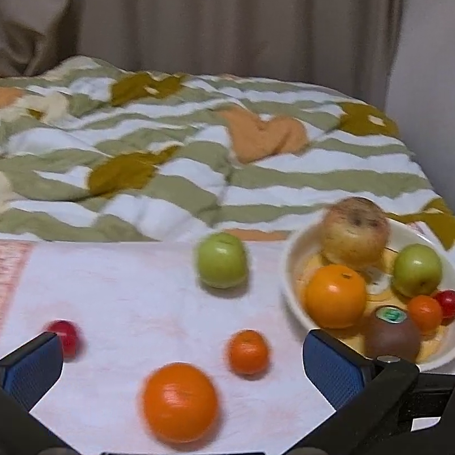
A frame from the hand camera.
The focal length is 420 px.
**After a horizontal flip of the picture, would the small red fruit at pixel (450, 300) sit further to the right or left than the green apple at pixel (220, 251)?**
Left

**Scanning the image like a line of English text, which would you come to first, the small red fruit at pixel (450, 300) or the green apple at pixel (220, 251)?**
The green apple

